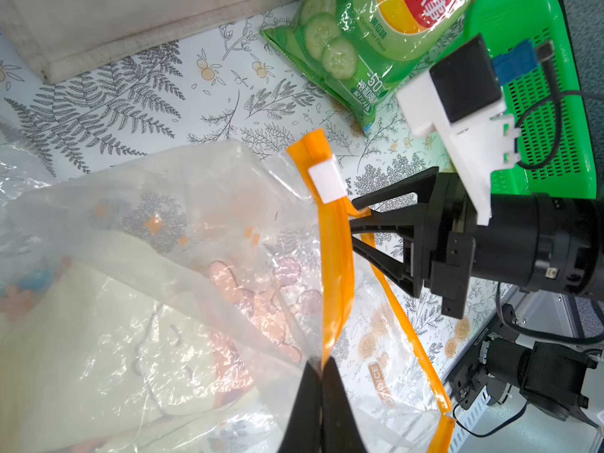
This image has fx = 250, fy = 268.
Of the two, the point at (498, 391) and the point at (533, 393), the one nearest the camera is the point at (533, 393).
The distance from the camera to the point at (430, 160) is 39.7 centimetres.
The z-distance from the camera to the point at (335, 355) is 32.6 centimetres.
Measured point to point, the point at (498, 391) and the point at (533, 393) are 7.4 centimetres apart.
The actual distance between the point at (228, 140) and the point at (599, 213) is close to 29.2 centimetres.
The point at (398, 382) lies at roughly 36.7 centimetres from the camera.
